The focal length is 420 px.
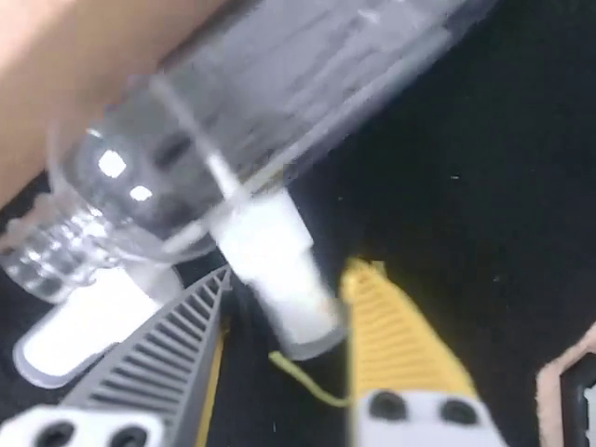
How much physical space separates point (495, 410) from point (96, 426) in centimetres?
13.9

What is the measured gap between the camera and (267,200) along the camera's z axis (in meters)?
0.118

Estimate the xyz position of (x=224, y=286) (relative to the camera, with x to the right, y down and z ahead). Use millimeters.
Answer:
(-20, 18, 119)

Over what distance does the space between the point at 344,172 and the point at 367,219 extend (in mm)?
18

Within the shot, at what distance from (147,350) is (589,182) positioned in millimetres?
151

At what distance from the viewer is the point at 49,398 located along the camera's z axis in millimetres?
142

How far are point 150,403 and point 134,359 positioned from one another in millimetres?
11

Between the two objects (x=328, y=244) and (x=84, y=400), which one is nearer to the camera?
(x=84, y=400)

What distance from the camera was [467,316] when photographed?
148mm

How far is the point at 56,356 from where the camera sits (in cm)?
13.5

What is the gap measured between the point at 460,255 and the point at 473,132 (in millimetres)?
42

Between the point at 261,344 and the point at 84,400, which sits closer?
the point at 84,400

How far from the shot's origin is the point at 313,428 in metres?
0.151

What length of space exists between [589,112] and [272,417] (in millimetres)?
153

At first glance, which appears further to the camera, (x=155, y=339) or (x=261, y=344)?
(x=261, y=344)

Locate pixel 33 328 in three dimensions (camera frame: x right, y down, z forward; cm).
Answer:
(-8.6, 3.5, 13.8)

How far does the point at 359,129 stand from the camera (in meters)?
0.141

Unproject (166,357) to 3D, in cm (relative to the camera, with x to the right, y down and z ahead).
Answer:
(-2.9, 3.0, 9.4)

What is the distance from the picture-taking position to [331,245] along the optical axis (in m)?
0.144

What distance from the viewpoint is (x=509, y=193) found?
145 millimetres

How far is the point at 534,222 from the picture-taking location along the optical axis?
0.146m
